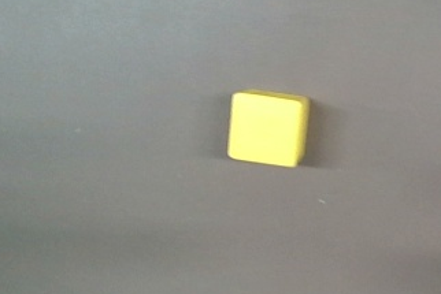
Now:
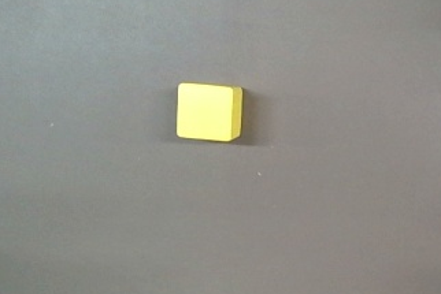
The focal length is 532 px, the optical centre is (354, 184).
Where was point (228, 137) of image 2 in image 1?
[289, 162]
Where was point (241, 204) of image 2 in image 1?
[298, 234]
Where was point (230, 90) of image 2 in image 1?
[296, 106]
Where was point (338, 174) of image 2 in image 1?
[417, 205]
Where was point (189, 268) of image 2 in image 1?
out of view
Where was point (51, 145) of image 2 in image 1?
[77, 154]
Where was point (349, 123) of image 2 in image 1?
[435, 146]
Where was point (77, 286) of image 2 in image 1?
out of view
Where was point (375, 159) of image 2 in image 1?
out of view
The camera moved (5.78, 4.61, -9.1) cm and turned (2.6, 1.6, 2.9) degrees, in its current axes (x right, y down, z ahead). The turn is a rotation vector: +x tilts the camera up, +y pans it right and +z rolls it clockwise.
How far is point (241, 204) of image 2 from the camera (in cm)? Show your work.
In image 1: (298, 234)
Lens distortion: small
With the camera's turn undone = (298, 234) rotated by (-2.6, -1.6, -2.9) degrees = (286, 262)
Shift in y = 262 - 204 = 58 px
Pixels from centre = 262 - 184 = 78 px
Depth = (focal length · move down - pixels from centre · move ahead) / shift = (532 · 4.61 - 78 · (-9.1)) / 58 = (2452.52 - (-709.8)) / 58 = 3162.32 / 58 = 54.5 cm
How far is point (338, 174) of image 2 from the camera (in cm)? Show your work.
In image 1: (417, 205)
Lens distortion: small
With the camera's turn undone = (417, 205) rotated by (-2.6, -1.6, -2.9) degrees = (404, 226)
Shift in x = 404 - 338 = 66 px
Pixels from centre = 404 - 354 = 50 px
Depth = (focal length · move right - pixels from centre · move ahead) / shift = (532 · 5.78 - 50 · (-9.1)) / 66 = (3074.96 - (-455)) / 66 = 3529.96 / 66 = 53.5 cm
